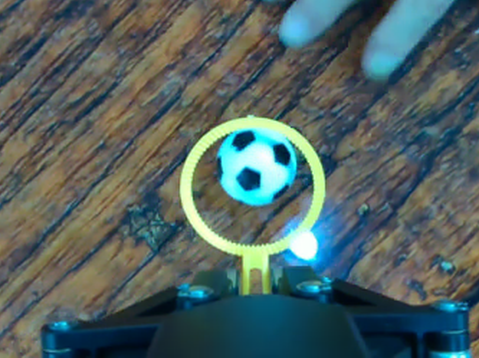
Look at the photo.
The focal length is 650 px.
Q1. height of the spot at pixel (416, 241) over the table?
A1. 0.0 cm

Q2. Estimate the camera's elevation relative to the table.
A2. 29.9 cm

